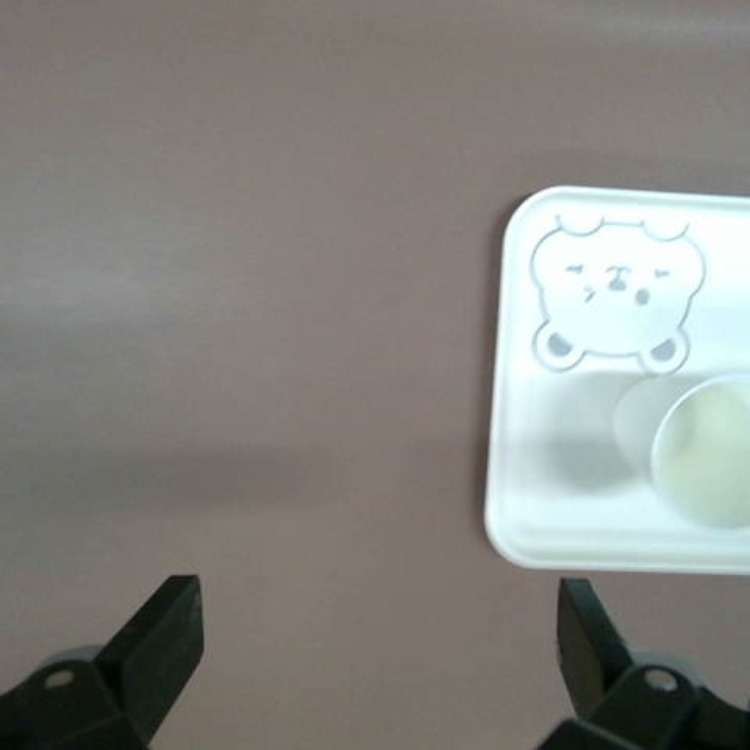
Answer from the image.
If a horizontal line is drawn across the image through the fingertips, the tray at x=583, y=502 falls above it.
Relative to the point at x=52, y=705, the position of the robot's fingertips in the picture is higher.
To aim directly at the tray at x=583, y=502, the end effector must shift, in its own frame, down.
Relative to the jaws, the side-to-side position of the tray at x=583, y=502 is 0.111 m right.
